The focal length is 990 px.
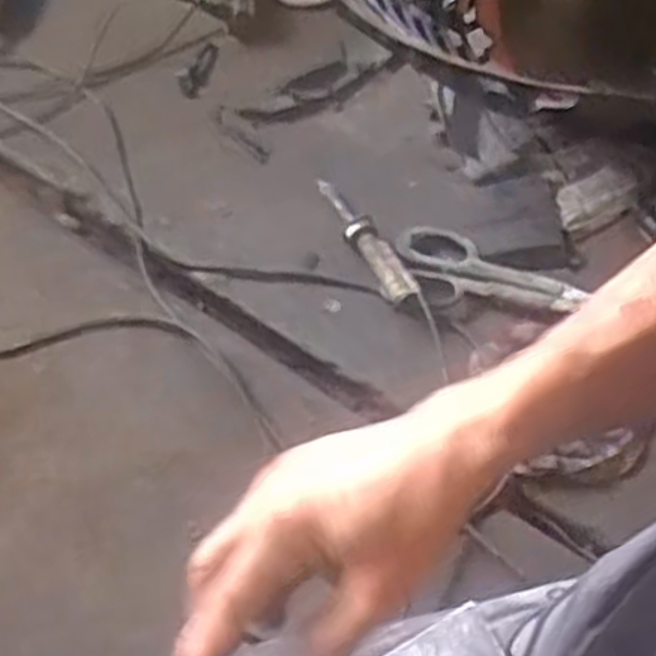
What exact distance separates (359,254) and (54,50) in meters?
0.434

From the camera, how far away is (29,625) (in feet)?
2.511

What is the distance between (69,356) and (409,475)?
565 mm

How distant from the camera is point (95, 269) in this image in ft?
3.158

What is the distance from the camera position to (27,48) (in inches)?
43.46

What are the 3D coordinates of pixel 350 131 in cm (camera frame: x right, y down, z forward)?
(2.3, -20.2, 102.6)

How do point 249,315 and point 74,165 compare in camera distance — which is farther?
point 74,165

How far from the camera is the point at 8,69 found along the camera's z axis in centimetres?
110.0

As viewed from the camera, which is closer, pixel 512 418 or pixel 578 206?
pixel 512 418

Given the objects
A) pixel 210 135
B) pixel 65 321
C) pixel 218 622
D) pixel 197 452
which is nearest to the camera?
pixel 218 622

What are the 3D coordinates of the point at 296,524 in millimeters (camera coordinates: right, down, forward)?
(-12, 77, 386)

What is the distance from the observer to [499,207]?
94.3 cm

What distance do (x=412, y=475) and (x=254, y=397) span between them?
1.612 feet

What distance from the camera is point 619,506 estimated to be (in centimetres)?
78.0

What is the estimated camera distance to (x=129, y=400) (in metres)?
0.867

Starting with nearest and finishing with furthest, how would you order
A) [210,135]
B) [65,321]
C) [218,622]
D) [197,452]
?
[218,622] < [197,452] < [65,321] < [210,135]

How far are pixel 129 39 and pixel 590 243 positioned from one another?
552mm

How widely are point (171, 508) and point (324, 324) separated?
0.695 feet

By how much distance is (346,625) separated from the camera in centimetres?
38.6

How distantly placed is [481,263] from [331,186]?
171mm

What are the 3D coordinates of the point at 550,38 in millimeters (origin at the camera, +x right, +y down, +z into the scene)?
(229, -299, 1029)

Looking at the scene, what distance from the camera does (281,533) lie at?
38.6 cm

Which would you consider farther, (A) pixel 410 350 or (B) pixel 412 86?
(B) pixel 412 86
